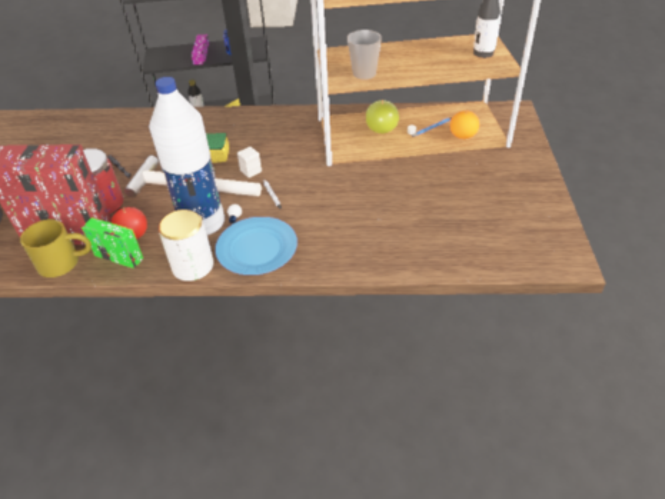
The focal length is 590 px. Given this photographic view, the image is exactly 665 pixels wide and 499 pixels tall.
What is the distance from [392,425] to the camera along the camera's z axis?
161.7cm

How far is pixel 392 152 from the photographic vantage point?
129.0 centimetres

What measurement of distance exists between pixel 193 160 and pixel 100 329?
1.071 m

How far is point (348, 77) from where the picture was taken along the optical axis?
1.181 metres

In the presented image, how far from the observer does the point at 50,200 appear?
1.061m

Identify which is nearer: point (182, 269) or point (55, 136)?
point (182, 269)

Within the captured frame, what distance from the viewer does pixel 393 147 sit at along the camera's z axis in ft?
4.268

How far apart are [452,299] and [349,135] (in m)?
0.788

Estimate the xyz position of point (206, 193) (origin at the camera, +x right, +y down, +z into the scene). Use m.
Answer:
(-0.231, -0.104, 1.084)

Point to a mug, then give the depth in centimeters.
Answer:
(55, 253), 105.2 centimeters

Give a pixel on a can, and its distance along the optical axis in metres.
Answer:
[186, 245], 0.998 metres

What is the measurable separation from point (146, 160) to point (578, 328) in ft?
4.417

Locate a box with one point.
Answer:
(46,186)

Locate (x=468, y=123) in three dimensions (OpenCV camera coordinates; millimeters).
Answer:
(297, -275, 1269)

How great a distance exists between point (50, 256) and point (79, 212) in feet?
0.305

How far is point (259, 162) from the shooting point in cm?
125.6

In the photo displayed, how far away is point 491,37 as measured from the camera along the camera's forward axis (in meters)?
1.184

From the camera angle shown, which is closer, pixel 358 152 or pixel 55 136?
pixel 358 152

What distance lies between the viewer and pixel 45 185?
1035 millimetres
